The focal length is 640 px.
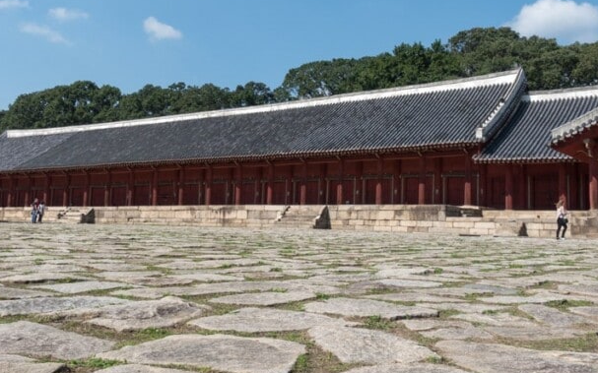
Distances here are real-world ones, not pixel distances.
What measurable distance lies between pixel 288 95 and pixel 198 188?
37821 millimetres

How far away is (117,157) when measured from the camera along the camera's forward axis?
3491 centimetres

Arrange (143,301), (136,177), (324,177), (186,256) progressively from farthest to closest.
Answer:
(136,177), (324,177), (186,256), (143,301)

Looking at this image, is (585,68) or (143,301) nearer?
(143,301)

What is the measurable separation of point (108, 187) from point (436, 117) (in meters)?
18.6

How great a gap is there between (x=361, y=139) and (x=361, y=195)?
248 cm

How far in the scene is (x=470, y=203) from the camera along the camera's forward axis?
25.6 m

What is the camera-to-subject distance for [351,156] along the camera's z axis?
2808 cm

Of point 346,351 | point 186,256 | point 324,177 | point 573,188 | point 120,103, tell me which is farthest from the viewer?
point 120,103

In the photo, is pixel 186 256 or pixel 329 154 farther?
pixel 329 154

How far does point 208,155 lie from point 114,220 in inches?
229

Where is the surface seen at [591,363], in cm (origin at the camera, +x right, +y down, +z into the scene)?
(115, 70, 256)

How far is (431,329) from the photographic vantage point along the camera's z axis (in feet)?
10.6

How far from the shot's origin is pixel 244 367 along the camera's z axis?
2.34m

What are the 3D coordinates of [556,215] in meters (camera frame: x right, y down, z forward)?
(8.03, 0.89, 20.27)

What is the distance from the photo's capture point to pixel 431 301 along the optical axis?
4.17 metres

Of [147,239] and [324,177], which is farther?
[324,177]

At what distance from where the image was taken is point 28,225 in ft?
80.7

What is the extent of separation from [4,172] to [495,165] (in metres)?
29.2

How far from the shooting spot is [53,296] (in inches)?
152

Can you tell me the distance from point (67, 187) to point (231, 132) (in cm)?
1105

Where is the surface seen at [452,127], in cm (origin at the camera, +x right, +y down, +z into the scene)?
(630, -244, 2640)

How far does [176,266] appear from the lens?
622 cm
